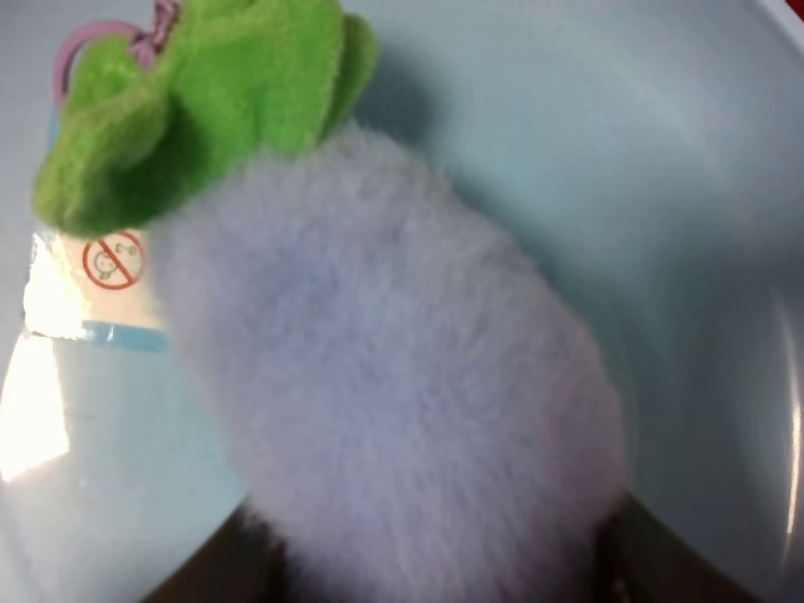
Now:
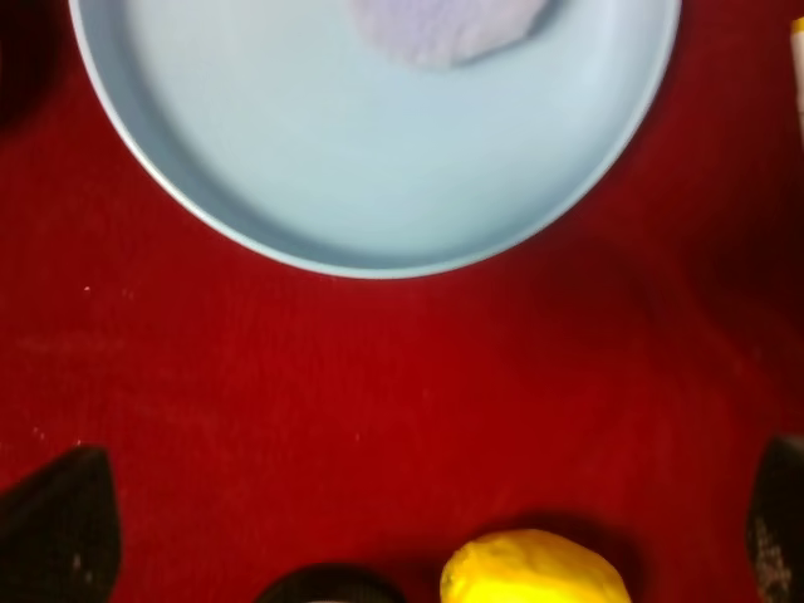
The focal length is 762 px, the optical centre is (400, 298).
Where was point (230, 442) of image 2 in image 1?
out of view
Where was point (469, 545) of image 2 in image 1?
out of view
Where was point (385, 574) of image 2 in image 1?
out of view
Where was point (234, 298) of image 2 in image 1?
out of view
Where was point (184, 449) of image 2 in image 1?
out of view
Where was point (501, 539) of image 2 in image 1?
out of view
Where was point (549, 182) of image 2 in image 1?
out of view
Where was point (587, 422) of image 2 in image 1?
out of view
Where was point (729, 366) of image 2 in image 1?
out of view
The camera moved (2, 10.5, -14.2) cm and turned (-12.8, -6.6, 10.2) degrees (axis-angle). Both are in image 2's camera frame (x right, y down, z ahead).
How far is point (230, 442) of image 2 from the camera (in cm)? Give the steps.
In image 1: out of view, so can't triangulate
Depth ≈ 32.9 cm
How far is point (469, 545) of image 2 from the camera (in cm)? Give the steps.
In image 1: out of view, so can't triangulate
Depth ≈ 32.4 cm
